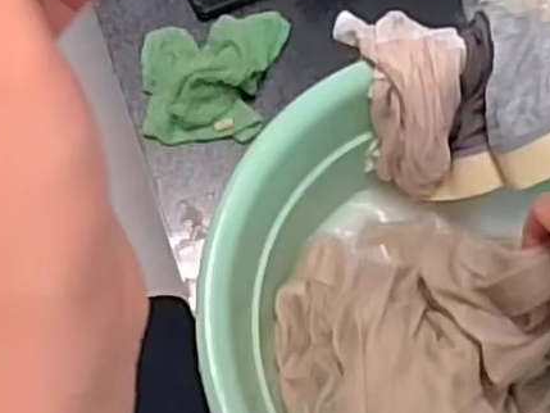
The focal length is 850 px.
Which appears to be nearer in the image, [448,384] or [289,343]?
[448,384]

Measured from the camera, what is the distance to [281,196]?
55.3 centimetres

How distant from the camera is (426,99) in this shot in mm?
550

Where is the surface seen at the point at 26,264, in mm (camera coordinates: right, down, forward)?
(-40, 9, 137)

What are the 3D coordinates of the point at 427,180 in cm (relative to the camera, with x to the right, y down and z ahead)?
(10.5, -2.0, 60.0)

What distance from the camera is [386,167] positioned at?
23.45 inches

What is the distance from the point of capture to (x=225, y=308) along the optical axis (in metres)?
0.516

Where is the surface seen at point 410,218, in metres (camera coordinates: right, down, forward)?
(0.095, 0.007, 0.613)

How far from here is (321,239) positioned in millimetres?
617

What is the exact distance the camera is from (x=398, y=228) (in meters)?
0.614

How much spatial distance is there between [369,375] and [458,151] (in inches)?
6.73

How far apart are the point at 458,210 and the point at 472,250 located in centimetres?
16.2

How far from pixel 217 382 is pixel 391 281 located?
12.8cm

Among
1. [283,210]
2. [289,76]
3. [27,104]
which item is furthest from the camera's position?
[289,76]

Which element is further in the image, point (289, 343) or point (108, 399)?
point (289, 343)

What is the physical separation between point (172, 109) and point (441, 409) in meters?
0.306

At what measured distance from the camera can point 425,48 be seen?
547mm

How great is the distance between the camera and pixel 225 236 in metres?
0.528

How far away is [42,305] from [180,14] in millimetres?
612

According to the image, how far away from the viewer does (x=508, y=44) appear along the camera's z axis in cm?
54.7

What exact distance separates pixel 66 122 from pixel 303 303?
0.453m

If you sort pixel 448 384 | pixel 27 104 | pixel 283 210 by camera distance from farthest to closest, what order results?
pixel 283 210
pixel 448 384
pixel 27 104

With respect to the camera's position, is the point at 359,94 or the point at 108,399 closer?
the point at 108,399
